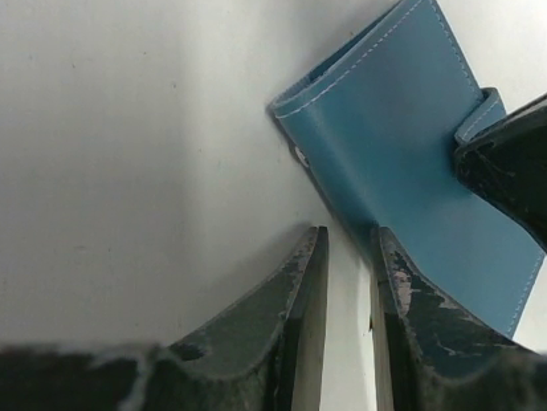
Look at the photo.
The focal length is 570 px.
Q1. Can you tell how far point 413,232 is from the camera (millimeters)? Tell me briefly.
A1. From the lens, point 413,232 is about 154 mm away.

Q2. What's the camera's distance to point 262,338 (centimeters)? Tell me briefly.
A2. The estimated depth of point 262,338 from the camera is 8.1 cm.

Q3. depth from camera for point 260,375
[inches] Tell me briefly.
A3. Relative to the camera, point 260,375 sits at a depth of 2.5 in.

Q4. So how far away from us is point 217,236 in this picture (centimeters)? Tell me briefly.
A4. Relative to the camera, point 217,236 sits at a depth of 13.8 cm.

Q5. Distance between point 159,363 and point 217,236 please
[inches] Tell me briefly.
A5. In the real scene, point 159,363 and point 217,236 are separated by 4.0 in, point to point.

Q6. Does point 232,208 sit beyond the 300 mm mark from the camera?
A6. no

